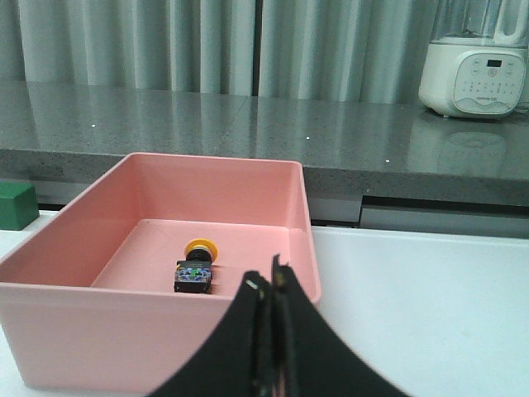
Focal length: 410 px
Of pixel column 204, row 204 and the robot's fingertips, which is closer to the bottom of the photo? The robot's fingertips.
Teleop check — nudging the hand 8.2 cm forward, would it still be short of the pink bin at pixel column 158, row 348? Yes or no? Yes.
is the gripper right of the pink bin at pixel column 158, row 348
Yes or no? Yes.
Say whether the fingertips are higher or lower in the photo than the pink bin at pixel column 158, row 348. Higher.
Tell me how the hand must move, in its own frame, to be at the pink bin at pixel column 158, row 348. Left by 7.9 cm, down by 14.2 cm and forward by 13.9 cm.
